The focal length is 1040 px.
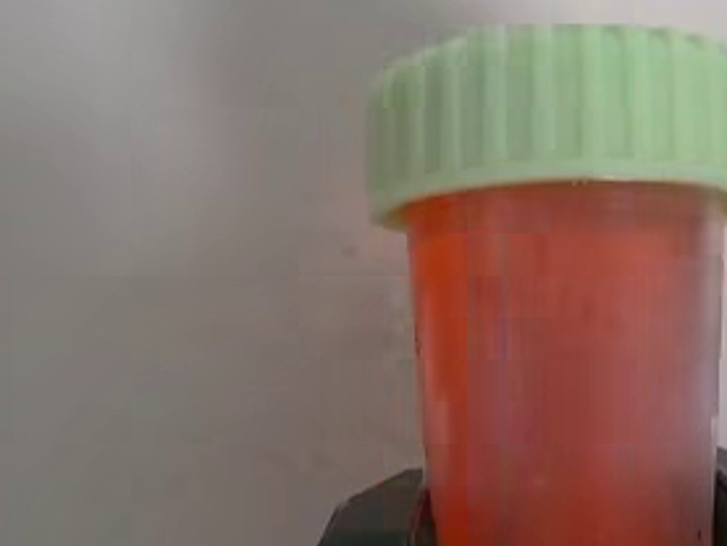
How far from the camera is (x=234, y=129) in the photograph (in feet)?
0.424

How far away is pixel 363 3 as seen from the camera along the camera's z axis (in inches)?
5.24

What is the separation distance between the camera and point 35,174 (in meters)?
0.128

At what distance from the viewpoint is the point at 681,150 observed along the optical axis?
0.251 ft

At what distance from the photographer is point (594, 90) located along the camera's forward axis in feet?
0.248

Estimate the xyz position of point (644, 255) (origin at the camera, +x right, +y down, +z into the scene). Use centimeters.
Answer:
(2.1, -0.1, 7.7)

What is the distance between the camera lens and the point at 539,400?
76mm

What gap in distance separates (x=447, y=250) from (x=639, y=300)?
1.5cm

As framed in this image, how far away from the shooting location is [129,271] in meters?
0.125

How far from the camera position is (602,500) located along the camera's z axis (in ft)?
0.245

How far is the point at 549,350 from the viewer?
76 mm

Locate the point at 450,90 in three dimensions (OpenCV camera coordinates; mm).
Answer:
(7, -13, 79)

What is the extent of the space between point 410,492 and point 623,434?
20 mm

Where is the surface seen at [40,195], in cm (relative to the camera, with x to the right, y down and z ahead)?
(-3.7, -0.9, 12.7)
